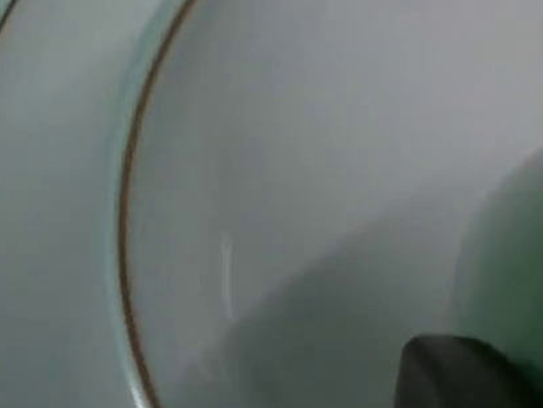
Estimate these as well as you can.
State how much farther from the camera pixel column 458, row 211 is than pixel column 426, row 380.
101 mm.
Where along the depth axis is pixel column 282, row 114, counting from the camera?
212 mm.
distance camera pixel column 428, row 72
216 mm.
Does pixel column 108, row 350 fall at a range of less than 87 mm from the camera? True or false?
False.
